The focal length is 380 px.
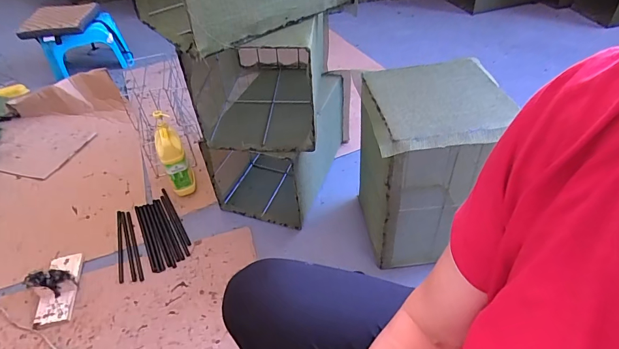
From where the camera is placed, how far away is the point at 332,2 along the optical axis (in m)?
0.841

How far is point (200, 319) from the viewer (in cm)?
89.1

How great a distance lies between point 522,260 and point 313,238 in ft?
2.707

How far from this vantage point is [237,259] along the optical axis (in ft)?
3.286

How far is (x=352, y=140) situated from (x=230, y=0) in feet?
2.433

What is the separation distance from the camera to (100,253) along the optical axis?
1.047 m

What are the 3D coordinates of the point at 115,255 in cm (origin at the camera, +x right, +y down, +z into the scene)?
(-53.5, 22.4, 104.0)

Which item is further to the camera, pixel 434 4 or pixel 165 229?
pixel 434 4

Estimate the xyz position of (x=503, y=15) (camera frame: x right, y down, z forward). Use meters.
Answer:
(1.055, -0.863, 2.052)

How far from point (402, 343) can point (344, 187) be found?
0.795 m

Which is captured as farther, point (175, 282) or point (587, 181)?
point (175, 282)

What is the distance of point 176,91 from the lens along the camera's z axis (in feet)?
4.402

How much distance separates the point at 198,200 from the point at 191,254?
196 millimetres

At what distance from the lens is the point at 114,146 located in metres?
1.374

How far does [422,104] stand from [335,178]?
1.567 ft

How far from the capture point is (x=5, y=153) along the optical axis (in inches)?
54.20

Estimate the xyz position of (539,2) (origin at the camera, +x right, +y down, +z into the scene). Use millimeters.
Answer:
(1267, -947, 2079)

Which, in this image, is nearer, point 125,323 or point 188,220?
point 125,323

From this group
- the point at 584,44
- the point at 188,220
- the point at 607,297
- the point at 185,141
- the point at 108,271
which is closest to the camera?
the point at 607,297

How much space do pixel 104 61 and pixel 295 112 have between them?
1.377 metres

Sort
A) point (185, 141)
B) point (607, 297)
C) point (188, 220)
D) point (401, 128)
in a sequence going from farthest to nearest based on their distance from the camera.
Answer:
point (185, 141) → point (188, 220) → point (401, 128) → point (607, 297)

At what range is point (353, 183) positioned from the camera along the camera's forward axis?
3.891 feet

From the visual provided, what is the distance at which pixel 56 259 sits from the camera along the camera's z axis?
1.019 m
